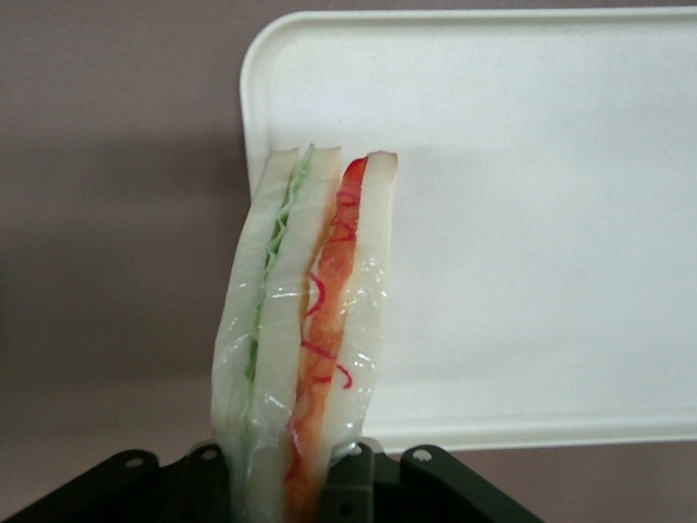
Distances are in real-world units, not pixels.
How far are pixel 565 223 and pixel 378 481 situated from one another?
0.666 ft

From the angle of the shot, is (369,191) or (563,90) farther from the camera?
(563,90)

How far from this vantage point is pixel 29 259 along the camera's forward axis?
0.248 metres

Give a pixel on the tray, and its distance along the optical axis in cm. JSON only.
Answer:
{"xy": [523, 218], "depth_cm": 24.6}

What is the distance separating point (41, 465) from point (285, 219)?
310mm

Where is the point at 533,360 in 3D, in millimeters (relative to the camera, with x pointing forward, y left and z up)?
(284, -122, -63)

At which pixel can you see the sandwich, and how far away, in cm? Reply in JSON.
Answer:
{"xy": [305, 327], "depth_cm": 11.4}

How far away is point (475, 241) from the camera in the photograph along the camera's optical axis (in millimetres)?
250

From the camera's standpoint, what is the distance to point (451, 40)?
0.210m

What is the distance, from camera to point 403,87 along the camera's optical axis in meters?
0.218

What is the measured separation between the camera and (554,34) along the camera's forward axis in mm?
210

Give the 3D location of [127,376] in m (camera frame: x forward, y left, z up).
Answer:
(0.281, 0.149, -0.073)

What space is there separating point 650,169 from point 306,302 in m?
0.228

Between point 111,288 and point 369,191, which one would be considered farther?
point 111,288

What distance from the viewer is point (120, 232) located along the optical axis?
0.243 meters

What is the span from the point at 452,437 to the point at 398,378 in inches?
2.61

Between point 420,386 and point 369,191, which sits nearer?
point 369,191

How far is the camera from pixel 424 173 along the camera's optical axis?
0.234 metres

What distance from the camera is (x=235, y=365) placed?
0.113 meters
